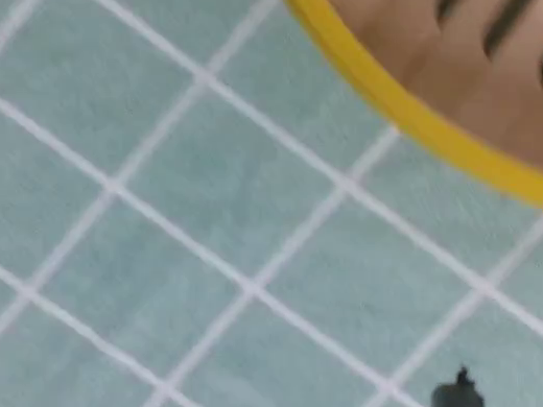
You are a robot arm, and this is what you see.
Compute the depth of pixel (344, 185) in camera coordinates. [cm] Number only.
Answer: 24.8
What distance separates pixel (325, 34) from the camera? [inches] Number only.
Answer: 7.0
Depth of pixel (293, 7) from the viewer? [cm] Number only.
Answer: 18.3
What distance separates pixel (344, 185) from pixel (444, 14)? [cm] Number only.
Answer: 5.4
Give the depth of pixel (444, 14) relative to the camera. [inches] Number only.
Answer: 8.5
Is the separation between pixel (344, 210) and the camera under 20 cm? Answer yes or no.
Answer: No
